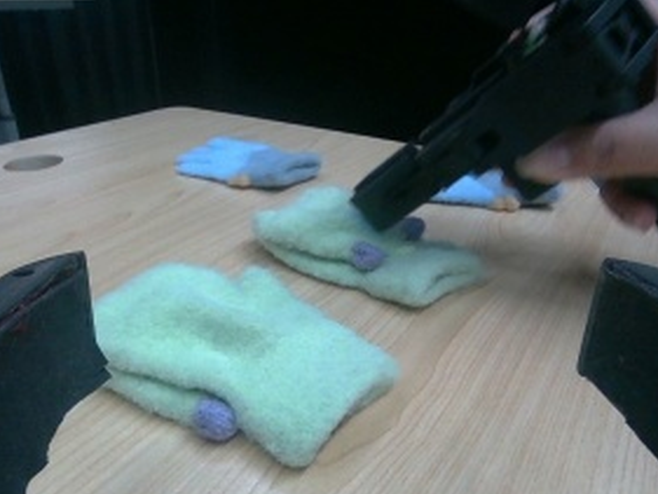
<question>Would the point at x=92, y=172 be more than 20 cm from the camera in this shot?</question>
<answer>Yes</answer>
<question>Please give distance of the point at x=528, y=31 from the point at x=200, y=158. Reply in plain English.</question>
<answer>Between the point at x=528, y=31 and the point at x=200, y=158, the distance is 29.2 cm.</answer>
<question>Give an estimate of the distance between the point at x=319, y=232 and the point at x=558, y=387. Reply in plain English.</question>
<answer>The Euclidean distance from the point at x=319, y=232 to the point at x=558, y=387 measures 12.8 cm.</answer>
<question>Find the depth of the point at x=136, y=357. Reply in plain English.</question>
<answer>From where the picture was taken, the point at x=136, y=357 is about 17.7 cm away.</answer>
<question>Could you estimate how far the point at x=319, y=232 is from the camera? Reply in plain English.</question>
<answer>The depth of the point at x=319, y=232 is 26.4 cm.</answer>
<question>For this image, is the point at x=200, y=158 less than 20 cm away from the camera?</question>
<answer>No</answer>
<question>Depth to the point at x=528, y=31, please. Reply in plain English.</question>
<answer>The point at x=528, y=31 has a depth from the camera of 21.4 cm.</answer>
